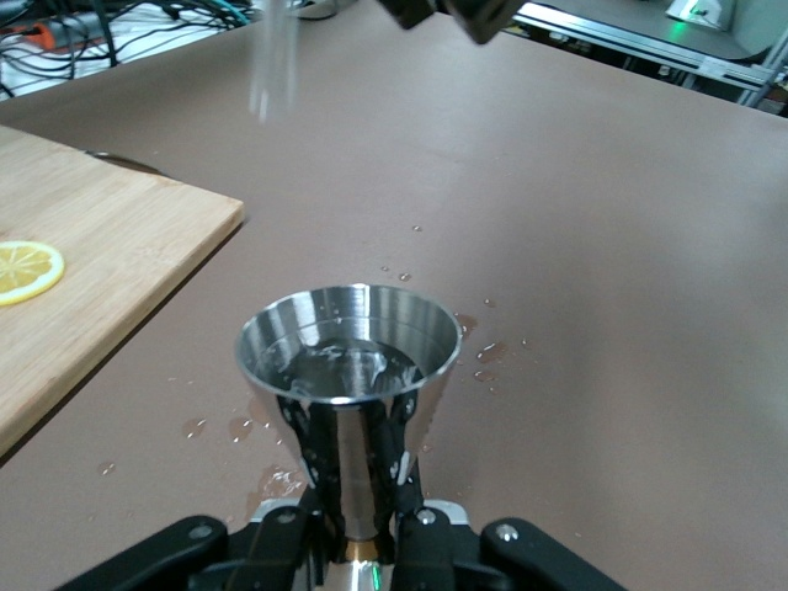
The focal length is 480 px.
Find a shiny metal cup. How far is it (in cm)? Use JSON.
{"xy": [353, 434], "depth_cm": 9.0}
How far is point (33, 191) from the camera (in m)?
0.361
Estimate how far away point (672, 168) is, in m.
0.719
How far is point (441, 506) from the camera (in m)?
0.131
